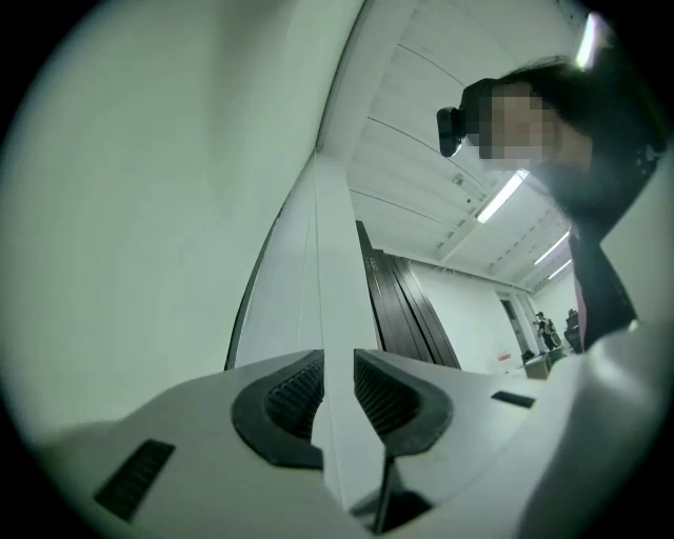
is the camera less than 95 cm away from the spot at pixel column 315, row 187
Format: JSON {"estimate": true}
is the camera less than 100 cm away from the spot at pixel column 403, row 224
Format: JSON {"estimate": false}
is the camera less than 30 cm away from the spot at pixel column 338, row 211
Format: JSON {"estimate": false}
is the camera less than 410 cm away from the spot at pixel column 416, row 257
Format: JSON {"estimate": true}
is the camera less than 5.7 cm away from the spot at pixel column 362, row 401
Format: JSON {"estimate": false}
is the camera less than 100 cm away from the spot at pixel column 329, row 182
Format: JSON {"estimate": true}
